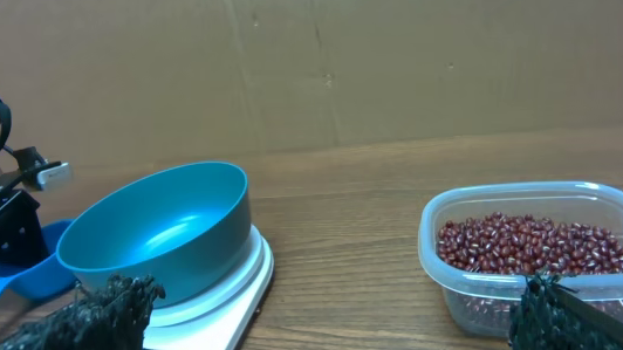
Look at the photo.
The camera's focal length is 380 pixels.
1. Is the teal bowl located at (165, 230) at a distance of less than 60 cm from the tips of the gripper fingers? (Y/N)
Y
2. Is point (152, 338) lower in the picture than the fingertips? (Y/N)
Y
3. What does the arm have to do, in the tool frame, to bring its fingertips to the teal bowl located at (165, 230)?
18.9 cm left, 17.0 cm down and 26.8 cm forward
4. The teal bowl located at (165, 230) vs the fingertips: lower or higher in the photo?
higher
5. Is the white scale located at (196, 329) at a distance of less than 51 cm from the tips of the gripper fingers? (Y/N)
Y
